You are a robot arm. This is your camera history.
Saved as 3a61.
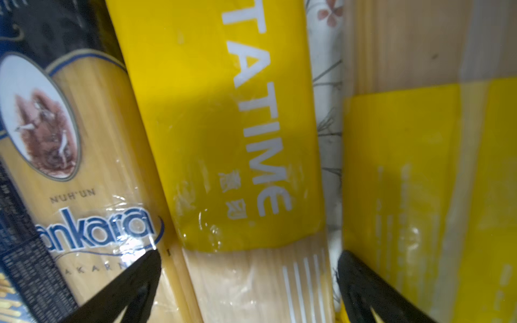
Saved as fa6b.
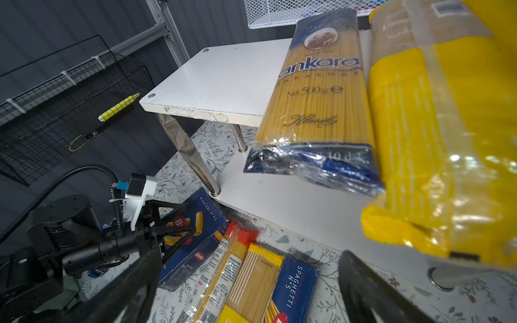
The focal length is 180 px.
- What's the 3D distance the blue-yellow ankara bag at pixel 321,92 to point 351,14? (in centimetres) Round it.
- About 17 centimeters
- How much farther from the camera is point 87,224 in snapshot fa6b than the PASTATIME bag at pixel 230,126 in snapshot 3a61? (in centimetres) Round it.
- 21 centimeters
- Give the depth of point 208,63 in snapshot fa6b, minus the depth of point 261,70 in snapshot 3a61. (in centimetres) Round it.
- 26 centimeters
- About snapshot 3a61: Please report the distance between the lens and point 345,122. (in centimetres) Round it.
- About 8 centimeters
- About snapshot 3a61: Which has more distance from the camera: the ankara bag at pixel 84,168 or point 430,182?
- The ankara bag at pixel 84,168
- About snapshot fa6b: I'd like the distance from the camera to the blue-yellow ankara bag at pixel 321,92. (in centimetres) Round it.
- About 15 centimeters
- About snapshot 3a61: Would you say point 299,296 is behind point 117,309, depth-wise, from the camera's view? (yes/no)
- Yes
